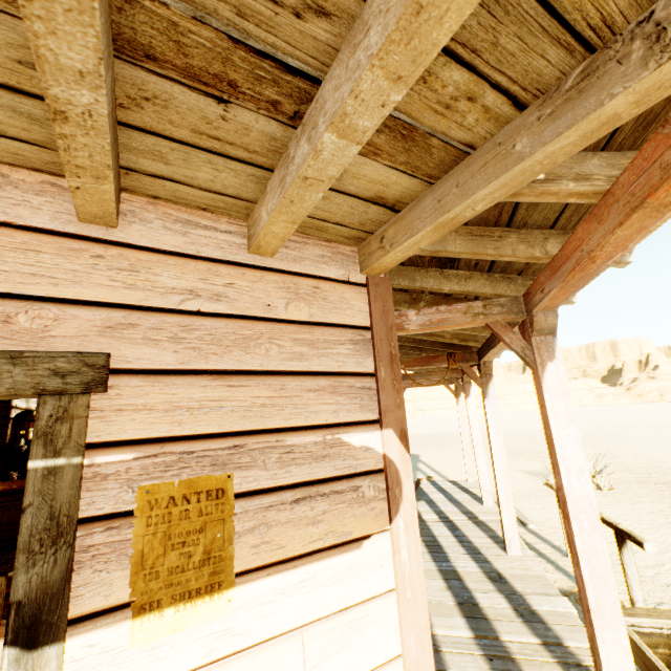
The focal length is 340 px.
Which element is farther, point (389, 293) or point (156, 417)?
point (389, 293)

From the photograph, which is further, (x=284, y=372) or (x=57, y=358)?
(x=284, y=372)

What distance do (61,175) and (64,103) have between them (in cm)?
62

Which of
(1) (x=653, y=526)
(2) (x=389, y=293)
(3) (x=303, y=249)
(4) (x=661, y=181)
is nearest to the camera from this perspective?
(4) (x=661, y=181)

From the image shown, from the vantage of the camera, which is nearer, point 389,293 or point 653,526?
point 389,293

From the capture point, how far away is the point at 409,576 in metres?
1.69

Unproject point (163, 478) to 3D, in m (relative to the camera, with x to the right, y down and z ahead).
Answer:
(-0.66, 0.55, 1.29)

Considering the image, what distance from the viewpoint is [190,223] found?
5.16ft

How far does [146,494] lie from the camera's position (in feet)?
4.10

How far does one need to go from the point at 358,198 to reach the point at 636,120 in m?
1.09

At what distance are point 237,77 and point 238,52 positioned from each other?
7cm

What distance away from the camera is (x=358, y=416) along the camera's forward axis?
5.86 ft

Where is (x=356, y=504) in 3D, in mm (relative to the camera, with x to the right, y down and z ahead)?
(107, 841, 1666)

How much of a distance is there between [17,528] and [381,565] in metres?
7.86

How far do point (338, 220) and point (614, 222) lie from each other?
1205mm

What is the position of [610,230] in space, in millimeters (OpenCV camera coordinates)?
(1150, -440, 1401)

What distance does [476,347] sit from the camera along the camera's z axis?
5324 mm

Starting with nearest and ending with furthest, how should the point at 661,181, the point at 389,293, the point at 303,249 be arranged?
the point at 661,181
the point at 303,249
the point at 389,293

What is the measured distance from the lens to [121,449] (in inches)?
49.0

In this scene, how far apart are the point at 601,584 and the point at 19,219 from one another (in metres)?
3.64

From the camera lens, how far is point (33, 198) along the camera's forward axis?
1288 millimetres

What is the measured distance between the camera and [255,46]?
924 mm

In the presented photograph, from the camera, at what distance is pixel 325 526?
1561 mm
